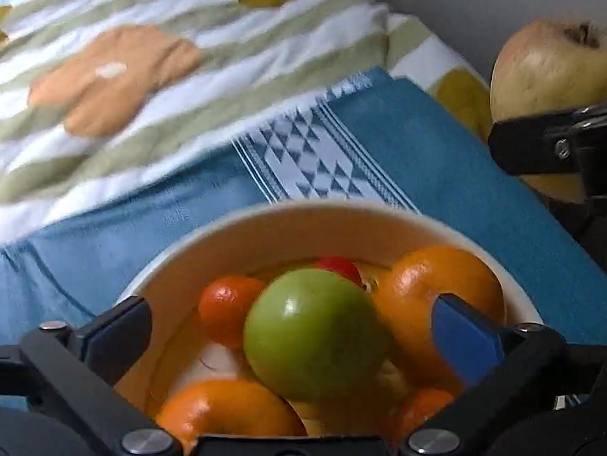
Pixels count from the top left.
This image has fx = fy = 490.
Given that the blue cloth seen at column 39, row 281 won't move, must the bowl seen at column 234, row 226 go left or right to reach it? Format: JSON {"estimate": "left"}
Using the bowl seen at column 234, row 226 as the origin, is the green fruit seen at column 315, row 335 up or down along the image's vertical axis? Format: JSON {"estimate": "down"}
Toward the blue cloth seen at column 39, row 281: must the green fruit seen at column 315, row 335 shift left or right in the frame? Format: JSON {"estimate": "left"}
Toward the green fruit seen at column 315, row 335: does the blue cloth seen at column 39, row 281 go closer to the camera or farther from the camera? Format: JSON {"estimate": "closer"}
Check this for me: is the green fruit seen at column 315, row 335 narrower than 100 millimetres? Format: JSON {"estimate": true}
